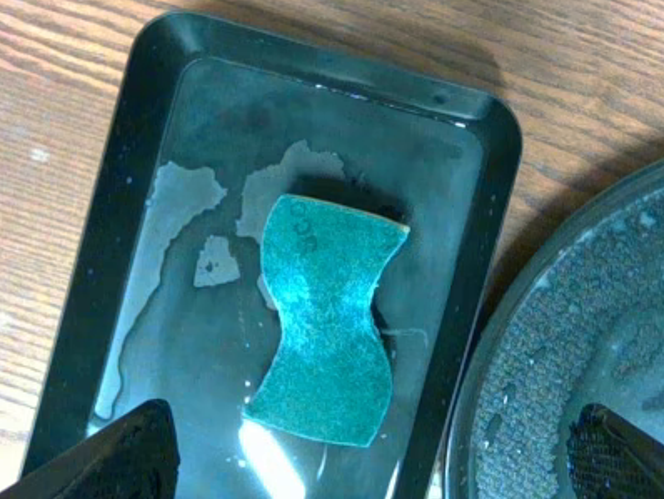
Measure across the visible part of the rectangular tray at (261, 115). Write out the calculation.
True size ≈ 19.3 cm
Edge pixels: (80, 246), (465, 350)
Size in the image = √((465 - 80)² + (350 - 246)²) = 399 px
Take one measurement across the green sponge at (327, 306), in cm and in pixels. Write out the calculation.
True size ≈ 11.5 cm
Edge pixels: (313, 439), (339, 205)
Size in the image = √((339 - 313)² + (439 - 205)²) = 235 px
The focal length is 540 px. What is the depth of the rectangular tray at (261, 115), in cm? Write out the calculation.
Distance = focal length × true size / size in the image = 540 × 19.3 / 399 = 26.1 cm
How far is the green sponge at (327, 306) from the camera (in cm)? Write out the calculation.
Distance = focal length × true size / size in the image = 540 × 11.5 / 235 = 26.4 cm
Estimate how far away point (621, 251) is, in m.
0.292
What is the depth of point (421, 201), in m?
0.292
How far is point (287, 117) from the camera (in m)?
0.290
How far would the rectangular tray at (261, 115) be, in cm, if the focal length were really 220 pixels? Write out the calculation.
Distance = focal length × true size / size in the image = 220 × 19.3 / 399 = 10.6 cm
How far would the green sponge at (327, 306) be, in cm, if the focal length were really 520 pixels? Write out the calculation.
Distance = focal length × true size / size in the image = 520 × 11.5 / 235 = 25.4 cm
